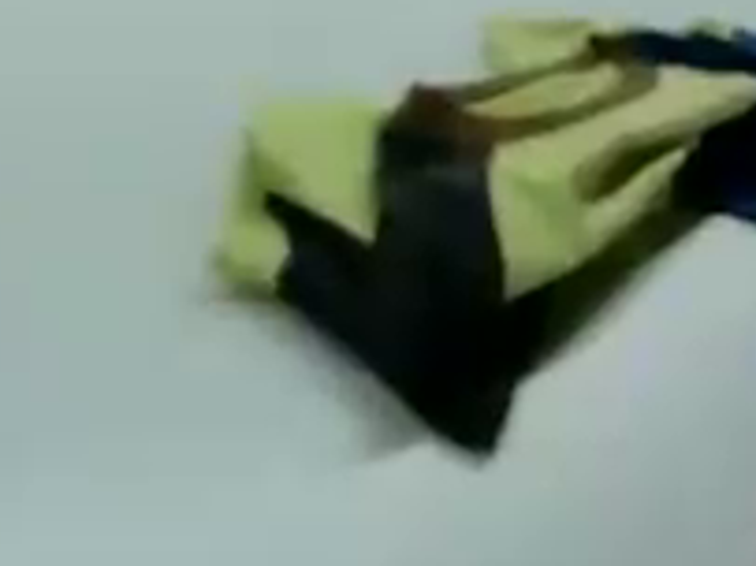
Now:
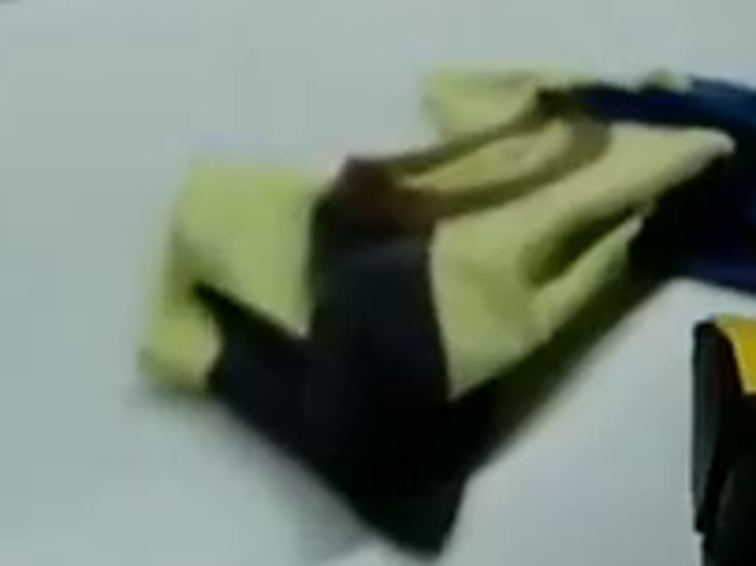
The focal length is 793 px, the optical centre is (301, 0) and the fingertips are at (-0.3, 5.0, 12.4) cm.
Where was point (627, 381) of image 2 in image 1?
[672, 303]
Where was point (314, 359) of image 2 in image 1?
[378, 265]
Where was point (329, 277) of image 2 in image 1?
[393, 190]
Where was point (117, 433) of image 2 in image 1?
[184, 333]
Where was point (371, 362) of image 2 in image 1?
[431, 270]
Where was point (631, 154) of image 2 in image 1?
[677, 93]
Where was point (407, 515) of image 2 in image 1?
[461, 413]
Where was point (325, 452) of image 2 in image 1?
[385, 353]
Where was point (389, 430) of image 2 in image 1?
[445, 334]
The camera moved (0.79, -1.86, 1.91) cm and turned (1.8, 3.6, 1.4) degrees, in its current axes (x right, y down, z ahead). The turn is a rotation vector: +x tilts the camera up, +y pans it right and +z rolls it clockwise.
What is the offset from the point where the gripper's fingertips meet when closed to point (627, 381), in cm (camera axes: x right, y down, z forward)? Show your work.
Same point in image 1: (672, 303)
Lens distortion: too large to triangulate
Estimated depth ≈ 24.6 cm
Right of the camera ≈ 11.8 cm
Down from the camera ≈ 13.9 cm
From the fingertips = (right, down, depth) - fingertips = (11.8, 13.9, 24.6) - (-0.3, 5.0, 12.4) = (12.1, 8.9, 12.2) cm
Between the fingers? no
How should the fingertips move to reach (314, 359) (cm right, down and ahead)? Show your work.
Same point in image 1: (378, 265)
Lens distortion: too large to triangulate
Estimated depth ≈ 22.9 cm
Right of the camera ≈ 0.4 cm
Down from the camera ≈ 11.2 cm
From the fingertips = (right, down, depth) - fingertips = (0.4, 11.2, 22.9) - (-0.3, 5.0, 12.4) = (0.7, 6.2, 10.5) cm
Between the fingers? no
